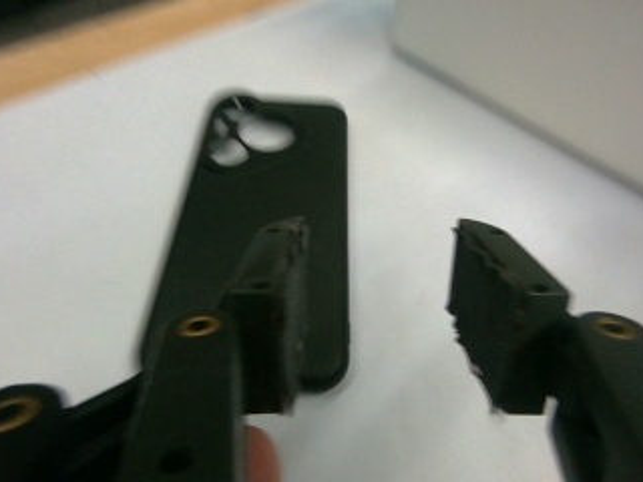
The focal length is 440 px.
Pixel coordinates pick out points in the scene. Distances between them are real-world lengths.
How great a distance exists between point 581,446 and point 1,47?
1811 millimetres

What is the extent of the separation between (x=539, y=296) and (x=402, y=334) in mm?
105

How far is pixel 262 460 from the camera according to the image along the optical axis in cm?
13.9

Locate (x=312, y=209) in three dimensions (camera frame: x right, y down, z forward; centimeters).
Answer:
(-0.4, -1.4, 19.9)

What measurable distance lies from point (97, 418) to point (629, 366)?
3.05 inches

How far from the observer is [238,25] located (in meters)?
0.317

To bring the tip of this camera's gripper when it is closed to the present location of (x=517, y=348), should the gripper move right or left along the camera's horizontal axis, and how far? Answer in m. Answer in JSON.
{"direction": "right", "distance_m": 0.020}

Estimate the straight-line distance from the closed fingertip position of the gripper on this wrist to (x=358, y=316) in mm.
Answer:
69

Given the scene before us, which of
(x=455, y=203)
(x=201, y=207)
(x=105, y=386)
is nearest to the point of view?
(x=105, y=386)

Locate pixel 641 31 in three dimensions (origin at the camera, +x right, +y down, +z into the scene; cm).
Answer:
(14.0, -9.2, 18.3)

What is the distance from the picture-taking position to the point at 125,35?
0.338m

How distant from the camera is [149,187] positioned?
215mm

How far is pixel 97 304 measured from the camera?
0.176 metres

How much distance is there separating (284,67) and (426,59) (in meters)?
0.093

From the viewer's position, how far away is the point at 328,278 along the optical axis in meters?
0.177

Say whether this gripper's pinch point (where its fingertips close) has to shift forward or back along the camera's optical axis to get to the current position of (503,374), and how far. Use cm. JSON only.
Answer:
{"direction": "back", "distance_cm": 3.3}

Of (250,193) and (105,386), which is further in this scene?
(250,193)

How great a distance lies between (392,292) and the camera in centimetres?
18.5

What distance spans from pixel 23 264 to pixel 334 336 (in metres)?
0.135

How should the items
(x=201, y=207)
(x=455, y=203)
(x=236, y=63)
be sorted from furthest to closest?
(x=236, y=63), (x=455, y=203), (x=201, y=207)

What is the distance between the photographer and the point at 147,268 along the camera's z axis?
0.616ft

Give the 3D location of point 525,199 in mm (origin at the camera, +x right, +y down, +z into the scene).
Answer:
(106, -21, 220)

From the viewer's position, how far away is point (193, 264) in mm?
178

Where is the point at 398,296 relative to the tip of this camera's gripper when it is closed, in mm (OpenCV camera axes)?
(18, 17, 71)

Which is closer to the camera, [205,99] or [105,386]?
[105,386]

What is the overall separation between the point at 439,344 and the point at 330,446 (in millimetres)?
57

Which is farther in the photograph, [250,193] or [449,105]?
[449,105]
